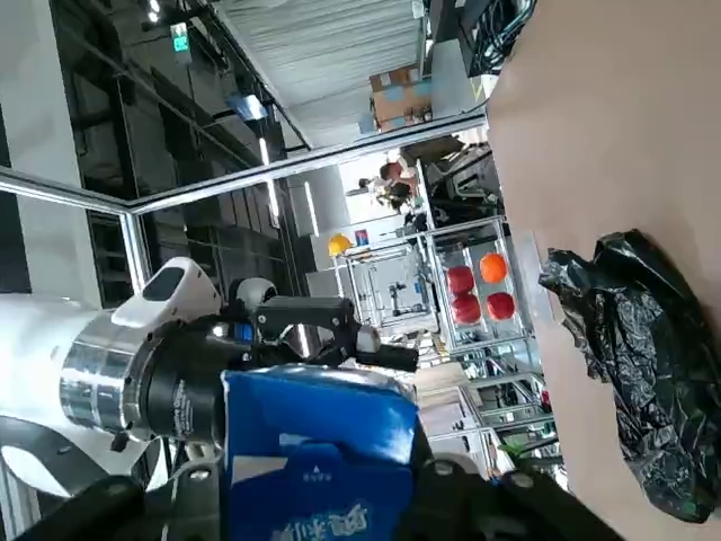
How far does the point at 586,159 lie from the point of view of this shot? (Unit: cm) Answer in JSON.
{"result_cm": 70.3}
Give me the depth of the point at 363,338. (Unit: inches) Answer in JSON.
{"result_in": 11.6}
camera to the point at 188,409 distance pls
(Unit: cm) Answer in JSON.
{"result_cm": 21.7}
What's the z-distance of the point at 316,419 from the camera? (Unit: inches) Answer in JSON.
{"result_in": 4.7}
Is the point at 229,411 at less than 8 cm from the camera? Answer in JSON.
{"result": false}
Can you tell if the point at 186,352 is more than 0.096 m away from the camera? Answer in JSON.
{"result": true}
